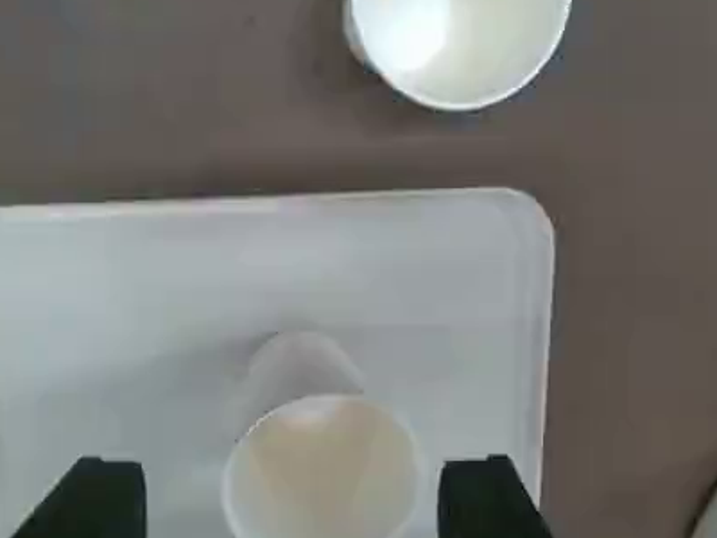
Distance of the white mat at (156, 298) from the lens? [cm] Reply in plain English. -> The camera is separated from the white mat at (156, 298) by 34.0 cm.
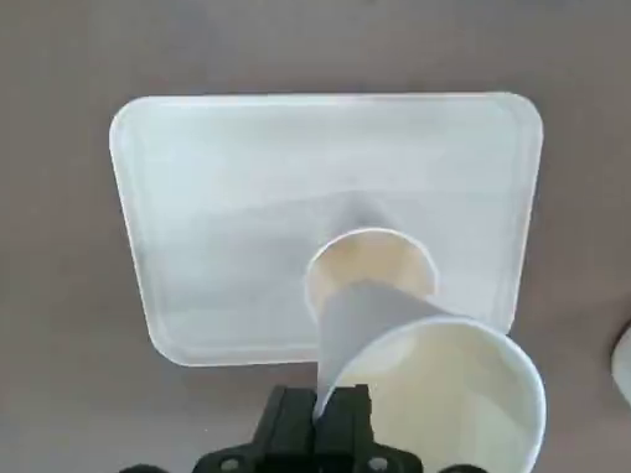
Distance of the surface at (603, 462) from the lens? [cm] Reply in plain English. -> The camera is separated from the surface at (603, 462) by 46.8 cm.
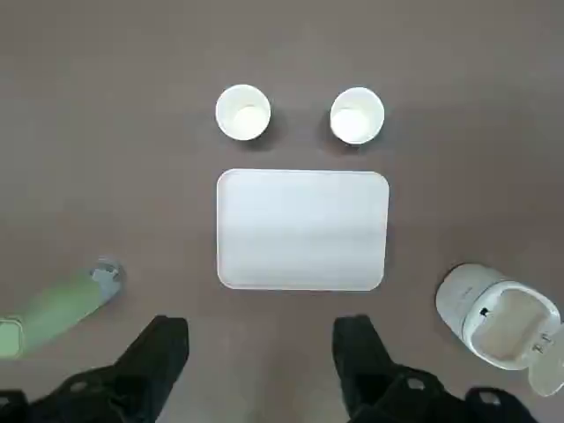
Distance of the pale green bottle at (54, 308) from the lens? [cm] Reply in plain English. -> The camera is separated from the pale green bottle at (54, 308) by 47.3 cm.
